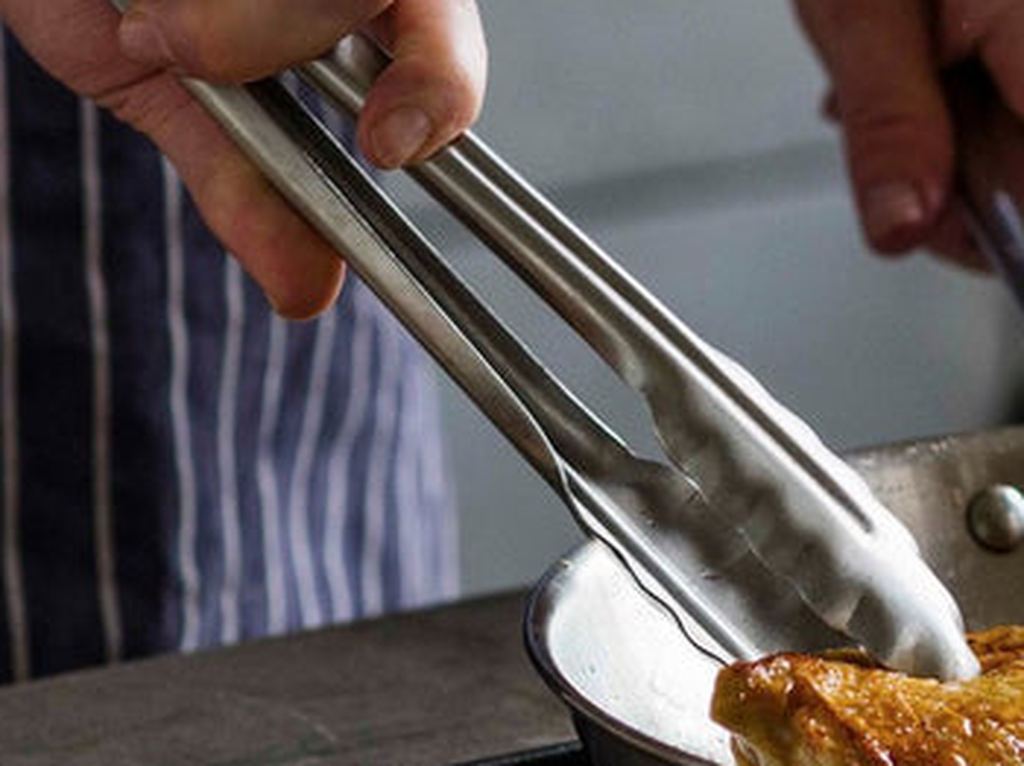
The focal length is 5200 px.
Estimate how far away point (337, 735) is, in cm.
108.3
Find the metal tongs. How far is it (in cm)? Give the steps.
Position in the image: (706, 410)
Endpoints: (185, 80), (966, 673)
Span in the image = sqrt((966 - 185)^2 + (673 - 80)^2) = 981 px
Physical span: about 18.0 cm
Depth = focal length * physical span / span in the image = 5200 * 18.0 / 981 = 95.4 cm
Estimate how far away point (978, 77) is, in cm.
126.6
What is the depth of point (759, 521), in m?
0.96
